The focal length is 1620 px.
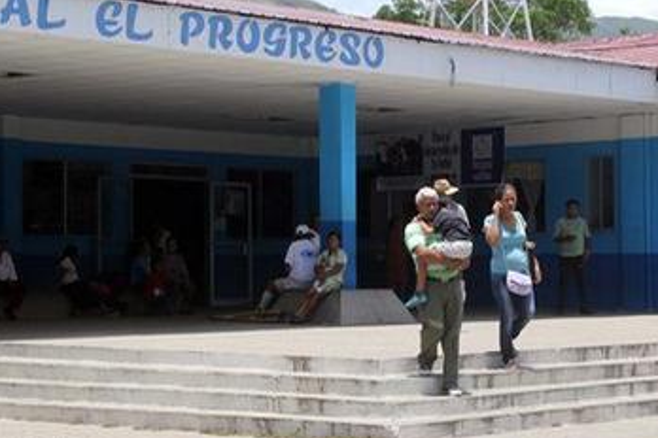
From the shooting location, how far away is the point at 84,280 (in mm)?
24085

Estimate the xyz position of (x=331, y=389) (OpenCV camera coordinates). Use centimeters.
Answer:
(2, 139, 1324)

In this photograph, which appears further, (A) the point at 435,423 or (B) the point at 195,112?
(B) the point at 195,112

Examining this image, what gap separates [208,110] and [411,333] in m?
7.15

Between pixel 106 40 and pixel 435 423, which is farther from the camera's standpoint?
pixel 106 40

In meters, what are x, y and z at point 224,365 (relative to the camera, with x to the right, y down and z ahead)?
(-0.92, 1.29, 14.38)

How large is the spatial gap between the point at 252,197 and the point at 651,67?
788 cm

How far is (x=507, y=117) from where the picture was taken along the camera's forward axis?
24793 mm

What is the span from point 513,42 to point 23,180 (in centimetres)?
755

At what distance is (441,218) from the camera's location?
42.3 ft

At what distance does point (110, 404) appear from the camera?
14.3 meters

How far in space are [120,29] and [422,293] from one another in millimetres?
5070

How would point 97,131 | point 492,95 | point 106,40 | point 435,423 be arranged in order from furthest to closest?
point 97,131, point 492,95, point 106,40, point 435,423

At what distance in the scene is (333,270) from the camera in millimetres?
19201

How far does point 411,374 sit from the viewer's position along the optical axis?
13280 mm

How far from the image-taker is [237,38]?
17376 mm

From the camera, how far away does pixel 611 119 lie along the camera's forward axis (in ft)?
80.5

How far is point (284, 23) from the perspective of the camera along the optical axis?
17.9 metres

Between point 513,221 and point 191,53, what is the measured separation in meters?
4.93

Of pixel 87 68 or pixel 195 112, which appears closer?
pixel 87 68

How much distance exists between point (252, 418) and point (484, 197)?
13.5 m

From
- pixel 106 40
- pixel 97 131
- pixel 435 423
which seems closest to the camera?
pixel 435 423

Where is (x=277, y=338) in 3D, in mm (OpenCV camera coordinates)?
(-533, 1234, 16719)
